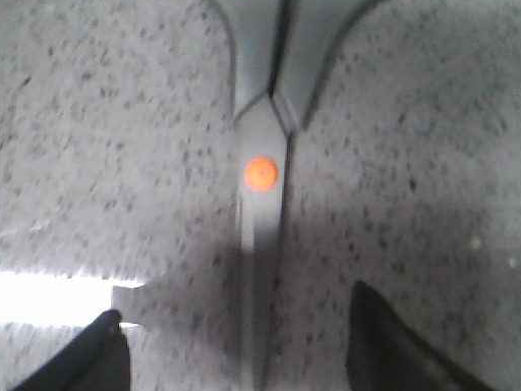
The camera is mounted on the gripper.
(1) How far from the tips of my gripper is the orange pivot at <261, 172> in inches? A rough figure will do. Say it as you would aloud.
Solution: Two inches.
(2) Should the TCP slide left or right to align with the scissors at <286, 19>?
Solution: Right.
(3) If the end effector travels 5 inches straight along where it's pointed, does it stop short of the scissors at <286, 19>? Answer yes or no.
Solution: No.
